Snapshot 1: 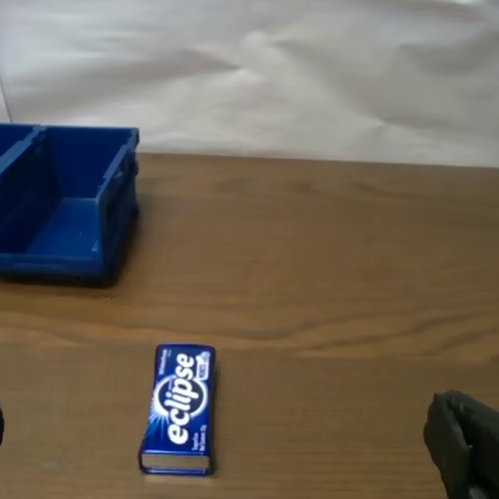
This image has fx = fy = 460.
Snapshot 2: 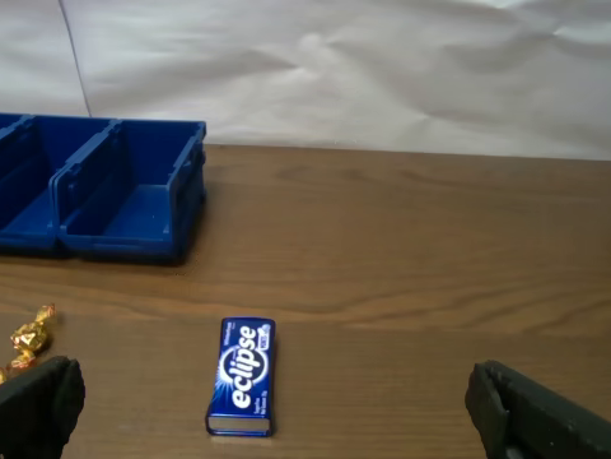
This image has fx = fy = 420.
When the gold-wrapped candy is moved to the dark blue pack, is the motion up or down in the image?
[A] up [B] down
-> B
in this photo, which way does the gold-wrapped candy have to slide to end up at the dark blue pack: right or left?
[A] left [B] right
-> B
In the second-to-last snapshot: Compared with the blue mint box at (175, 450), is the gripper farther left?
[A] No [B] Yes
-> A
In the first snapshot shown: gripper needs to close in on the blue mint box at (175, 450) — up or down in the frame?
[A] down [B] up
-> A
